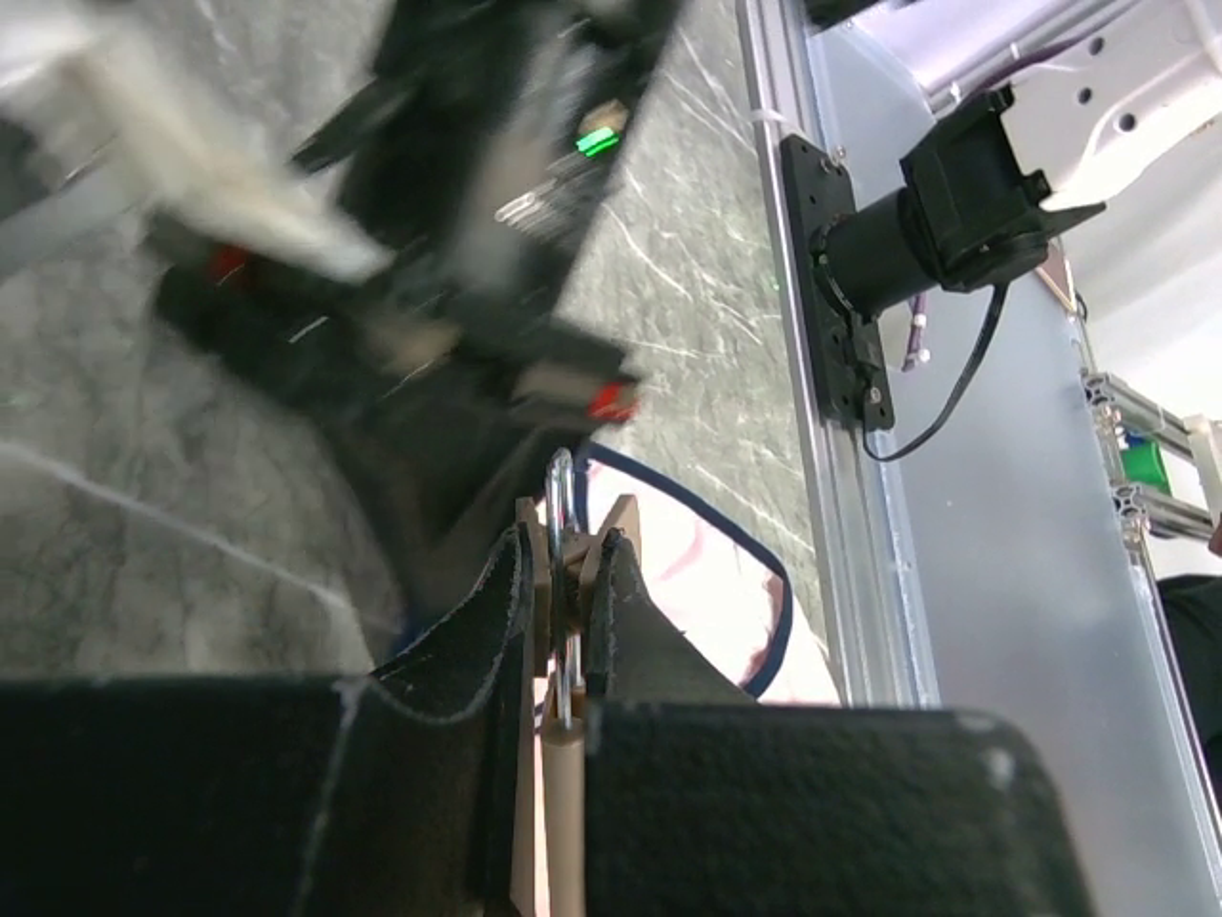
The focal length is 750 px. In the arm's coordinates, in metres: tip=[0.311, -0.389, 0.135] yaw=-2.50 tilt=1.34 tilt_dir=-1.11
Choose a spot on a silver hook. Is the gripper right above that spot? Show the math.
Silver hook: at (558, 497)
Where the gripper would land: (362, 631)
Error right in the picture ~ -0.006 m, after correcting for the viewing angle (in raw pixels, the point is right of the landing spot)
Error up in the picture ~ 0.010 m
Picture right, in the arm's axes = (cos(yaw), sin(yaw)) = (cos(-2.50), sin(-2.50)) = (-0.801, -0.598)
Picture up, in the arm's axes = (-sin(yaw), cos(yaw)) = (0.598, -0.801)
Move = error right * picture right + error up * picture up = -0.006 * (-0.801, -0.598) + 0.010 * (0.598, -0.801) = (0.011, -0.004) m
Target = tip + move = (0.311, -0.389) + (0.011, -0.004) = (0.322, -0.393) m
Length of the move = sqrt(0.011**2 + (-0.004)**2) = 0.012 m
Lined up (within 0.02 m)? 0.012 < 0.02, so yes
